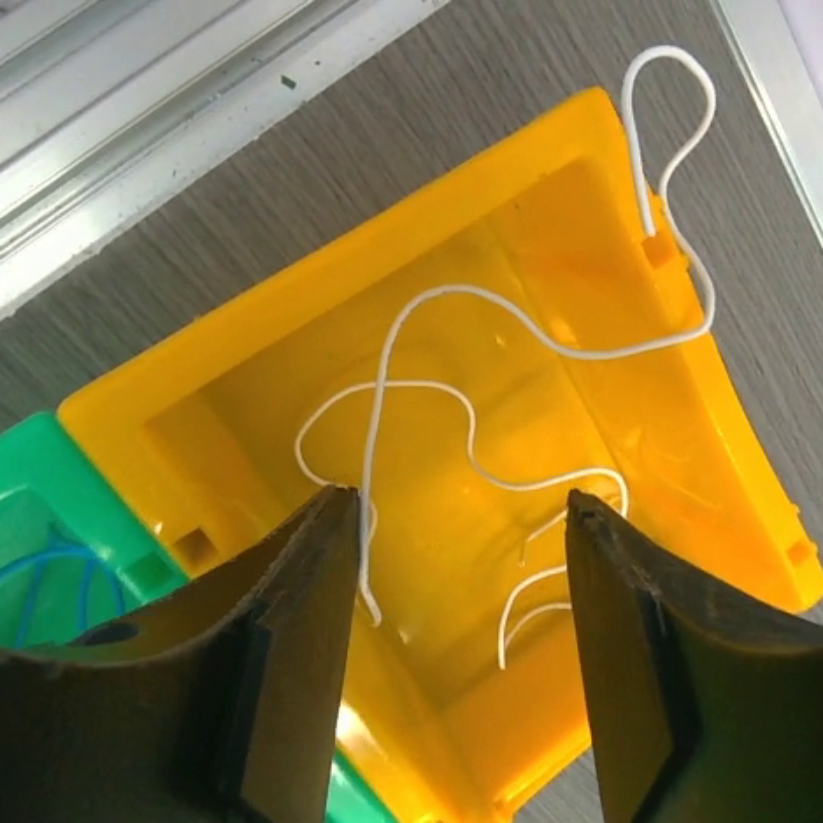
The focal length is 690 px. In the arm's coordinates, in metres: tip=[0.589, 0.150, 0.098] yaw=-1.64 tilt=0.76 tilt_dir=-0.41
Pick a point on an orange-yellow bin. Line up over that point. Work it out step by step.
Orange-yellow bin: pixel (567, 418)
Where the gripper would land: (393, 445)
Offset right in the image ≈ 0.059 m
Offset up in the image ≈ 0.006 m
Image right, in the arm's axes = (cos(yaw), sin(yaw)) = (cos(-1.64), sin(-1.64)) = (-0.069, -0.998)
Image up, in the arm's axes = (-sin(yaw), cos(yaw)) = (0.998, -0.069)
Move = offset right × image right + offset up × image up = 0.059 × (-0.069, -0.998) + 0.006 × (0.998, -0.069) = (0.002, -0.059) m
Target = tip + move = (0.589, 0.150) + (0.002, -0.059) = (0.591, 0.091) m
Distance to move = √(0.002² + (-0.059)²) = 0.059 m
Lined up before moving (within 0.02 m)? 0.059 ≥ 0.02, so no
